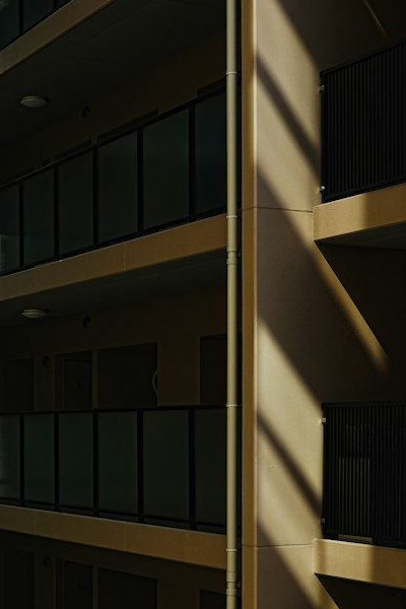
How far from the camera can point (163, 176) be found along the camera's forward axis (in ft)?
34.4

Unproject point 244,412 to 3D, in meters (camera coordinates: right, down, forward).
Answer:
(0.29, 0.78, 8.72)

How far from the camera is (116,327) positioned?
1456 cm

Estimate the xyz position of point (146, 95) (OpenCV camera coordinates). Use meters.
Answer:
(-0.62, -2.25, 13.51)

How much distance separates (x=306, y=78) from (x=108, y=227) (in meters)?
3.05

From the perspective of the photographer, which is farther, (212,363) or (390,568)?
(212,363)

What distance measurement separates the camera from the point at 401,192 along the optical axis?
8113 millimetres

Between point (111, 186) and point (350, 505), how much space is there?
4.25 meters

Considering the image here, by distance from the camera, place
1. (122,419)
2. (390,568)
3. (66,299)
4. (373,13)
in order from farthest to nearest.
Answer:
(66,299) > (122,419) > (373,13) > (390,568)

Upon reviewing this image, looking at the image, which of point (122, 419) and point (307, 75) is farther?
point (122, 419)

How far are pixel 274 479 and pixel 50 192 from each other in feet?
17.3

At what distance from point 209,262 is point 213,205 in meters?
0.64

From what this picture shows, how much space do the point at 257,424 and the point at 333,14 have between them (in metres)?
3.08

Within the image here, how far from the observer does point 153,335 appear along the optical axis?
44.8ft

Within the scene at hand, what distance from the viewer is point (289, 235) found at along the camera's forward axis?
8.85 meters

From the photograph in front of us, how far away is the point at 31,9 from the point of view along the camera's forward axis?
42.5 feet

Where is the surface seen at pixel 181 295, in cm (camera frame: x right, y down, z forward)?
(-24, -8, 1306)

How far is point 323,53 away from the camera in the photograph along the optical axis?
9.18m

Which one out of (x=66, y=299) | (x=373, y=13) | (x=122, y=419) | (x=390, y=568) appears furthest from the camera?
(x=66, y=299)

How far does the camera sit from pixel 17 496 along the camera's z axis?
13278mm

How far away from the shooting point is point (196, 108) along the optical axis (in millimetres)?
9844

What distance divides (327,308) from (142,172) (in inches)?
105

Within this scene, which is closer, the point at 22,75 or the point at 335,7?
the point at 335,7
